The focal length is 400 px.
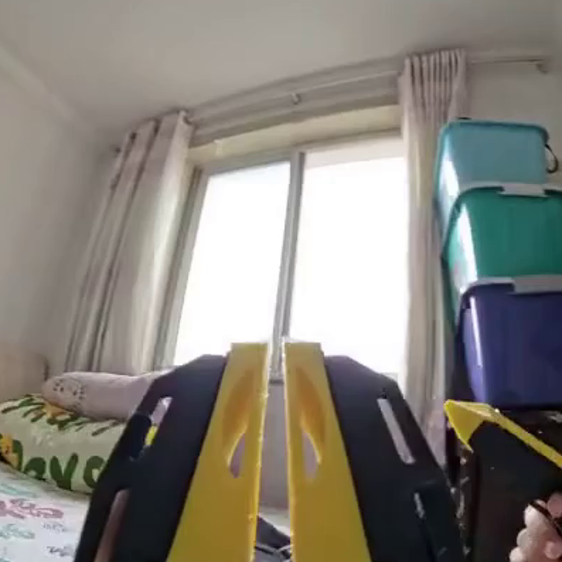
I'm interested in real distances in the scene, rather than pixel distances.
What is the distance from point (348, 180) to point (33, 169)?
328.5 cm

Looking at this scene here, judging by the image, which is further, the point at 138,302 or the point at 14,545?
the point at 138,302

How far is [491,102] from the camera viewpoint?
118.71 inches

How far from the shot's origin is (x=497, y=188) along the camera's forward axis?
1.73 meters

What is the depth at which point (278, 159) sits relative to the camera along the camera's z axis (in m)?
4.06

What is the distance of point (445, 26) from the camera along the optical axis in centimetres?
313.3

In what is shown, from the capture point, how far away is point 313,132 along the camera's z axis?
3.94 meters

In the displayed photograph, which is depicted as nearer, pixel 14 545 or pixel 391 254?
pixel 14 545

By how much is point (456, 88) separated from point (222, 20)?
2.19 m

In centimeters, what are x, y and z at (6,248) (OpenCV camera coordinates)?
(-270.3, -39.4, 338.8)

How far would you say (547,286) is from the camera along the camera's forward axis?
56.70 inches

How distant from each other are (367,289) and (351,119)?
178.2 cm

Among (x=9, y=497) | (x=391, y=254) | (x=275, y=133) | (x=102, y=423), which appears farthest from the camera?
(x=275, y=133)

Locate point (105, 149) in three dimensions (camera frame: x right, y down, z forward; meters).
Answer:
(-2.220, -1.732, 4.702)

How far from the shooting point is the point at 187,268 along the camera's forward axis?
3.89 m

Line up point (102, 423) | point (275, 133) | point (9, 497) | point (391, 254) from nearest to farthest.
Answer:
point (9, 497) < point (102, 423) < point (391, 254) < point (275, 133)

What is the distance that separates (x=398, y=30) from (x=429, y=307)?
107.12 inches

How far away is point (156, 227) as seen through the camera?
372.2 centimetres

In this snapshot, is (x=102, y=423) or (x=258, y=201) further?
(x=258, y=201)

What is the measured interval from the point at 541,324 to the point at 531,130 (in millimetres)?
1110

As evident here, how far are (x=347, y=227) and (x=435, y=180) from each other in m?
0.96

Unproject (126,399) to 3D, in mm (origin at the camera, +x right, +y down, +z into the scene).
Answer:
(-943, 707, 2233)

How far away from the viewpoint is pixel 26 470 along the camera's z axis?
188.5 cm
